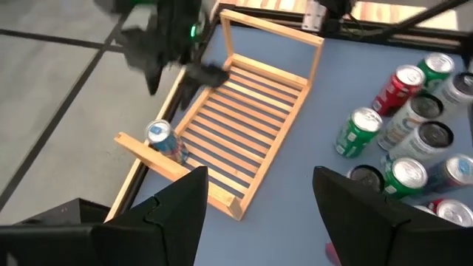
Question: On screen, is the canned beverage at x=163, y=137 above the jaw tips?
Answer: Yes.

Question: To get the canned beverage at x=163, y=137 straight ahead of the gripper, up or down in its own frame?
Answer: Go down.

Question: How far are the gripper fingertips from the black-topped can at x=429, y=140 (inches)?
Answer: My estimate: 16.9 in.

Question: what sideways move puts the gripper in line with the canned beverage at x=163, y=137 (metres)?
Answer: That's 0.158 m left.

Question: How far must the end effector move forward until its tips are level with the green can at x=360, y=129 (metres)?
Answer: 0.340 m in the pointing direction.

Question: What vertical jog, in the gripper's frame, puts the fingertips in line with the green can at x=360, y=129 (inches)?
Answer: The gripper should go 3.6 in down.

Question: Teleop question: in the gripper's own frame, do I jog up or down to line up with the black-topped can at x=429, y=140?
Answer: Move down.

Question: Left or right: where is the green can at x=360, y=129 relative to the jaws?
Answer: My answer: right.

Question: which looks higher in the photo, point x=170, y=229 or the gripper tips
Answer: In the photo, the gripper tips appear higher than point x=170, y=229.

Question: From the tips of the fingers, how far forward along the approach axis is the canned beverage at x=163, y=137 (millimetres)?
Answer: That'd be 341 mm.

